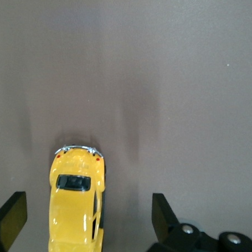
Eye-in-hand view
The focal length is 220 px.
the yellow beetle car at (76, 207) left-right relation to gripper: left
